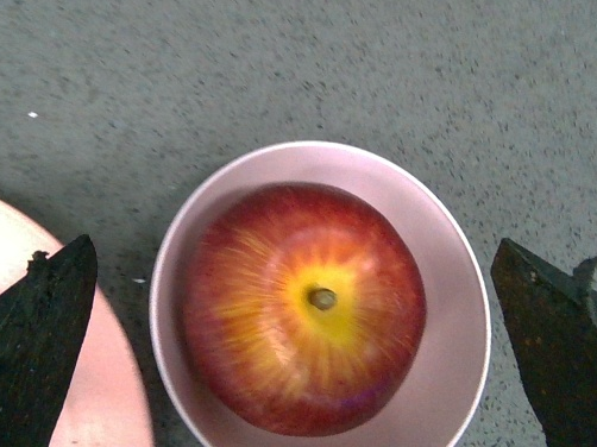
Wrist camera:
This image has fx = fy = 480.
1. left or right: which way does the bowl @ column 431, row 410 go to reach the apple?
left
2. Which direction in the image, down or up, should the apple be moved toward the bowl @ column 431, row 410?
down
3. Is a 40mm forward movement of the gripper going to undershoot the bowl @ column 431, row 410 with the fingertips?
no
